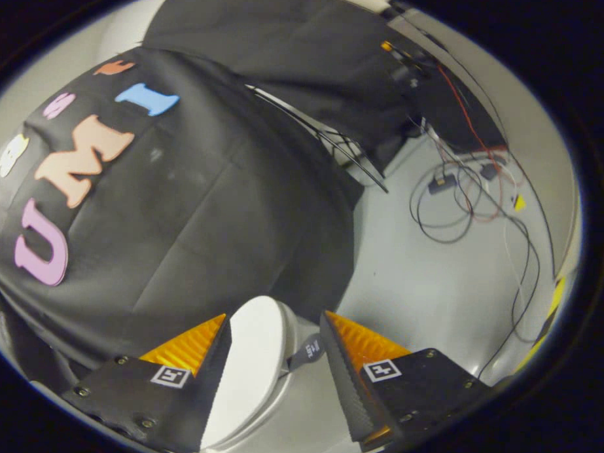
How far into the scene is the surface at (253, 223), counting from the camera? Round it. 0.69 metres
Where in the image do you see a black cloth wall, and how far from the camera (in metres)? (190, 208), 0.61 metres
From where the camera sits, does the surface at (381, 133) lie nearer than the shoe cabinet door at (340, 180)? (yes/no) no shoe cabinet door in view
